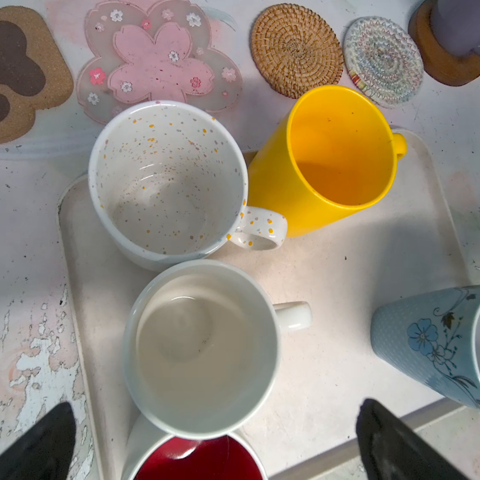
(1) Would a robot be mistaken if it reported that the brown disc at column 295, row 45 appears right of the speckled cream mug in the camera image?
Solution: no
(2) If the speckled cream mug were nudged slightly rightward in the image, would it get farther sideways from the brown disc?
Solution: no
